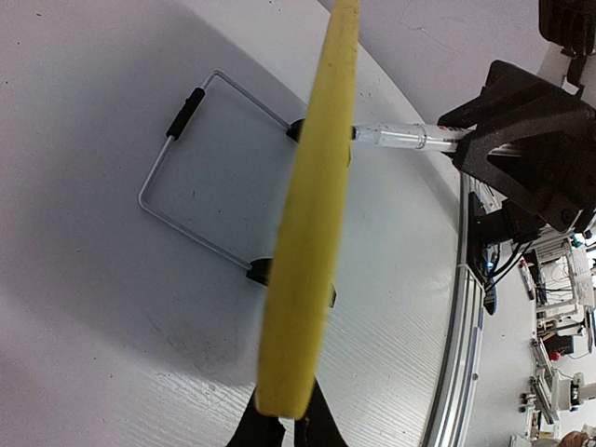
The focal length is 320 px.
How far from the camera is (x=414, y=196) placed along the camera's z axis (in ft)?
1.48

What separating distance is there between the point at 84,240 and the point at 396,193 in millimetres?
371

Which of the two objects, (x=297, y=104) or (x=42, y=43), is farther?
(x=297, y=104)

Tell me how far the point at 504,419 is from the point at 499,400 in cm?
6.1

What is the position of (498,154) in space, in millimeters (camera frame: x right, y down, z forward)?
(102, -31, 130)

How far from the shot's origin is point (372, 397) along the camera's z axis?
275 millimetres

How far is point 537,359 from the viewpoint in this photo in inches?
25.79

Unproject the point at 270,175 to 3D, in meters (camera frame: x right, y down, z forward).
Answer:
(-0.018, -0.039, 0.290)

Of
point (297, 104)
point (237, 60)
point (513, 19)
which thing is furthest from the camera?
point (513, 19)

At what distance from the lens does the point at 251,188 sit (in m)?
0.27

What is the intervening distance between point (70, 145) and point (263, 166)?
16.7cm

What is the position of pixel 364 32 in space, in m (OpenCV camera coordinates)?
(0.150, -0.373, 0.553)

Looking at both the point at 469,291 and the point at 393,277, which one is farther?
the point at 469,291

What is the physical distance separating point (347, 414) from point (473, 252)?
378 millimetres

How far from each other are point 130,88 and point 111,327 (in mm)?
188

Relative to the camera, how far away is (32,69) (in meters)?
0.17

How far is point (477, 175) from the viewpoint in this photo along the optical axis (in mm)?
120

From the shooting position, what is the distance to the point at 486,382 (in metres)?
0.42

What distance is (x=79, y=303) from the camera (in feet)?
0.53

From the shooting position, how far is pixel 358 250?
0.33 meters

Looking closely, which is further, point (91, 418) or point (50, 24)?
point (50, 24)

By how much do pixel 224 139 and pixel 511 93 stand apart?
0.23 m

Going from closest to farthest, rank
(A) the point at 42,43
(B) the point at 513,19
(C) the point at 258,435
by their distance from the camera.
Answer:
(C) the point at 258,435
(A) the point at 42,43
(B) the point at 513,19
